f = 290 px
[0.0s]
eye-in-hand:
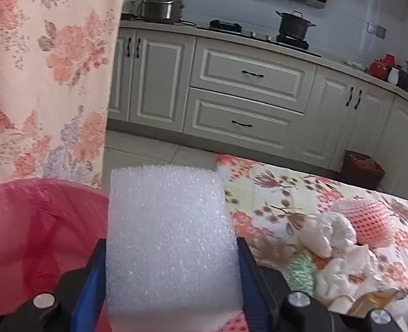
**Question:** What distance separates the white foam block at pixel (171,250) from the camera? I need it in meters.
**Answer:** 0.102 m.

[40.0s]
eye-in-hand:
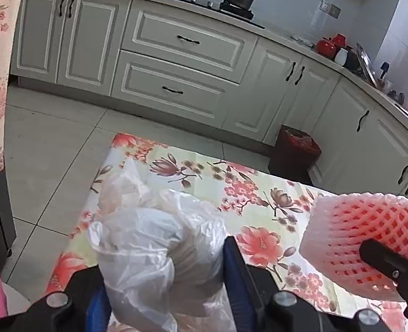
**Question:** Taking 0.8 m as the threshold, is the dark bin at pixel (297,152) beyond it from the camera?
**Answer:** Yes.

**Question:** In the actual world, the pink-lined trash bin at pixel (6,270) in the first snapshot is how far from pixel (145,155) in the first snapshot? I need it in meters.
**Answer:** 1.494 m.

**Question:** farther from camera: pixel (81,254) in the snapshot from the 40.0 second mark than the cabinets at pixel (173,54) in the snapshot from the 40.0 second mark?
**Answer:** No.

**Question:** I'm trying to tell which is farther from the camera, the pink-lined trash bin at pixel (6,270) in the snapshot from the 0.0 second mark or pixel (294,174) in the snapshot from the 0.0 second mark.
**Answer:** Pixel (294,174) in the snapshot from the 0.0 second mark.

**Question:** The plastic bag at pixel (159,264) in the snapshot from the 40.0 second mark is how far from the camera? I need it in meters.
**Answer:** 0.098 m.

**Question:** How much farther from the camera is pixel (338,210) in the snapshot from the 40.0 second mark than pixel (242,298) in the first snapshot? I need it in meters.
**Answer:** 0.134 m.

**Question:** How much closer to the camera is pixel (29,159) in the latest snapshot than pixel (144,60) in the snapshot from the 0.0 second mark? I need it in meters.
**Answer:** 0.508 m.

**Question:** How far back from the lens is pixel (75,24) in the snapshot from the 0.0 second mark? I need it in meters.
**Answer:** 0.440 m.

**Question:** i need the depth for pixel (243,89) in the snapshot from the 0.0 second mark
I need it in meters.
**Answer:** 1.718 m.

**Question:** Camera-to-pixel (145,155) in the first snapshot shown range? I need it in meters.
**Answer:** 1.776 m.

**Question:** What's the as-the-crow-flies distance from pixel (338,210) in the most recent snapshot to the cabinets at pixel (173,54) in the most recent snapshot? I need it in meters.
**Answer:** 1.538 m.

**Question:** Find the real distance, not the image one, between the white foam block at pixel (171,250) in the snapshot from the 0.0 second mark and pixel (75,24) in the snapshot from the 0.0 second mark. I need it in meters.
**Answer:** 0.496 m.

